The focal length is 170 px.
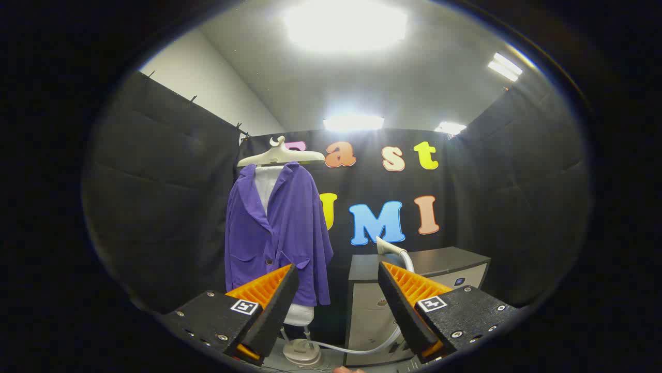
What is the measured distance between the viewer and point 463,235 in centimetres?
87.1

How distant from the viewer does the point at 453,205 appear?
0.99m

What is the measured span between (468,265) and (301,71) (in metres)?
3.00

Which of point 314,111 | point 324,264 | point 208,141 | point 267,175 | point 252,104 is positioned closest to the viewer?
point 324,264

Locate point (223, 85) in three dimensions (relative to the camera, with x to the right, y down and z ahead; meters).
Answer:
(-1.535, -1.684, 1.429)

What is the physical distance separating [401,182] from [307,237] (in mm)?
857

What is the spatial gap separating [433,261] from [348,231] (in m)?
0.63

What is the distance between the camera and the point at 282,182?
0.57 meters

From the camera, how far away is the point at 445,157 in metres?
1.13

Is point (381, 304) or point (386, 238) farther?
point (386, 238)

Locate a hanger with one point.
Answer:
(282, 154)

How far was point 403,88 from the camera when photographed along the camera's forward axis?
2.15m

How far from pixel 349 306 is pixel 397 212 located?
79.3 cm

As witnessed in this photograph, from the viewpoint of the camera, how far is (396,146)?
1.22 metres

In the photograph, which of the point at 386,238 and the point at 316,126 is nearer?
the point at 386,238

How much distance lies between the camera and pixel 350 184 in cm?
117.3

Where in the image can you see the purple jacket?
(276, 233)

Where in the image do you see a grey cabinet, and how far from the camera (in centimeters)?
(445, 264), 46.2 centimeters

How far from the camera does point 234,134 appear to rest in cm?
135.0

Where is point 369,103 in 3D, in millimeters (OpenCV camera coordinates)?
(596, -1885, 2661)
